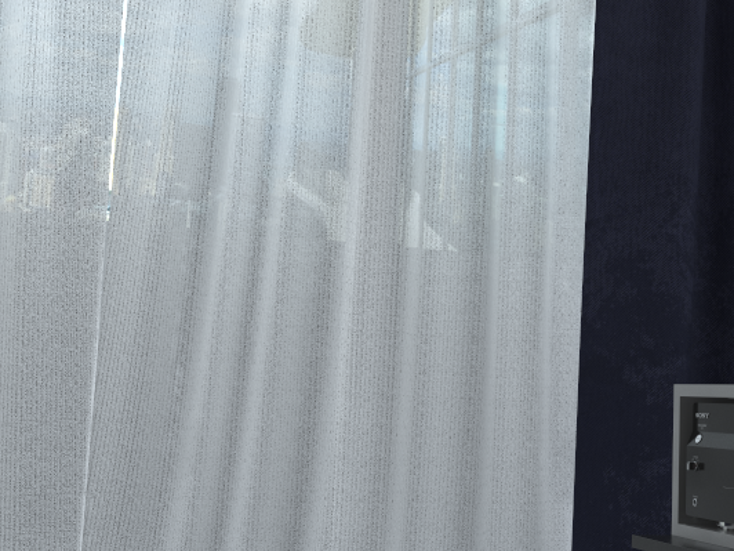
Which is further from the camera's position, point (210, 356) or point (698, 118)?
point (698, 118)

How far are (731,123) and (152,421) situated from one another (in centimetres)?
130

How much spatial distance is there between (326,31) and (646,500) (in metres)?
1.07

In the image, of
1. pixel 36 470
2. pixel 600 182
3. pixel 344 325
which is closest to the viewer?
pixel 36 470

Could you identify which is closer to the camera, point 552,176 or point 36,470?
point 36,470

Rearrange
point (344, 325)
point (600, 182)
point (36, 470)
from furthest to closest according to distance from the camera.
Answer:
point (600, 182)
point (344, 325)
point (36, 470)

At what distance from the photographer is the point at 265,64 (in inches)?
87.0

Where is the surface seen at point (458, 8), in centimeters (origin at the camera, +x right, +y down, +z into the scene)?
(18, -52, 234)

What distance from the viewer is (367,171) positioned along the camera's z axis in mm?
2267

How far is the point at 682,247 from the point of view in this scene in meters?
2.36

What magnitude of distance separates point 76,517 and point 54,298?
1.18ft

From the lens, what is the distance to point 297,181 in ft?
7.35

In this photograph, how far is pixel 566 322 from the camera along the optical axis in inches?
93.3

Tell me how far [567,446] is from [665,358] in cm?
26

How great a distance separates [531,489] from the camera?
228cm

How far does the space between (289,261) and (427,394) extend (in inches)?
14.0

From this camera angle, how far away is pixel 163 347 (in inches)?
83.1

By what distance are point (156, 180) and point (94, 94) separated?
0.18 m

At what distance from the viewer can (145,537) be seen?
6.79 feet

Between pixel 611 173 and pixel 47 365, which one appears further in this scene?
pixel 611 173

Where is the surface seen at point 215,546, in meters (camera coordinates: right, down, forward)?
(-0.25, 0.45, 2.10)

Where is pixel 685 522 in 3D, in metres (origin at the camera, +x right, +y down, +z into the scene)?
(0.40, 0.31, 1.51)

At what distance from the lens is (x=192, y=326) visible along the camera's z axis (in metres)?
2.09
